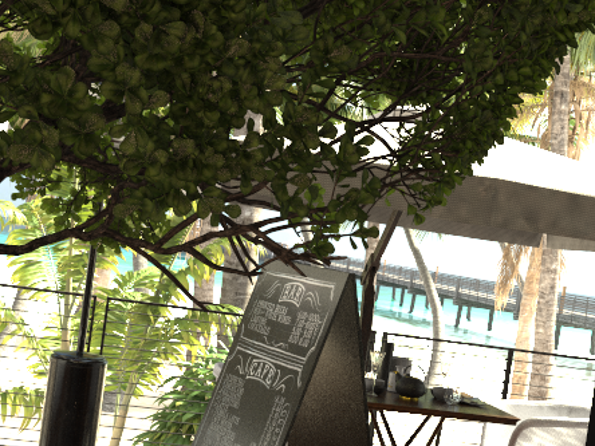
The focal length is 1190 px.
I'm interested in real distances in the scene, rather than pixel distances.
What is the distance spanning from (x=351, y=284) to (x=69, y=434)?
8.10ft

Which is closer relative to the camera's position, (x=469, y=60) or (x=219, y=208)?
(x=219, y=208)

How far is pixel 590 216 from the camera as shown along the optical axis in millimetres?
5287

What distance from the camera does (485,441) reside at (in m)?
6.56

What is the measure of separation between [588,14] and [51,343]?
12683 mm

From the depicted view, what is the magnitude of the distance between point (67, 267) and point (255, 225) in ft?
37.4

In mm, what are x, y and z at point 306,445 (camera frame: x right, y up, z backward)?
(37, -939, -4967)

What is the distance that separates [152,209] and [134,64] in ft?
0.51

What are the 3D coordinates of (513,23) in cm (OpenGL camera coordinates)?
(28, 26, -155)

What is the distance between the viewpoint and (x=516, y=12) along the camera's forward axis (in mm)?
1529

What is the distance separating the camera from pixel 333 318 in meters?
4.35

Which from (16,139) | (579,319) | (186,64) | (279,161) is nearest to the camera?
(186,64)

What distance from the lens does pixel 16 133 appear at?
46.9 inches

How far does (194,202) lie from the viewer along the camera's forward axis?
38.8 ft

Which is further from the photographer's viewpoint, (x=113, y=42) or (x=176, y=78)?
(x=176, y=78)

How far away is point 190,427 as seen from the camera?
12.1 meters

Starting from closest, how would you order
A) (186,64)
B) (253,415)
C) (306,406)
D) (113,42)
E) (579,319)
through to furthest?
(113,42) < (186,64) < (253,415) < (306,406) < (579,319)

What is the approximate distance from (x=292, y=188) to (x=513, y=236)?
9.95 ft

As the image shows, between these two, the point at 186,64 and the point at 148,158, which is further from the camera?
the point at 148,158

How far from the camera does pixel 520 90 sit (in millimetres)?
1808

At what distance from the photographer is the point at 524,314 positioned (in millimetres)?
28031

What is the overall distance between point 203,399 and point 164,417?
1.49ft

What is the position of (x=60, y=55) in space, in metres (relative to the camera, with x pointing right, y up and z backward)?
(-0.42, 0.30, -2.13)
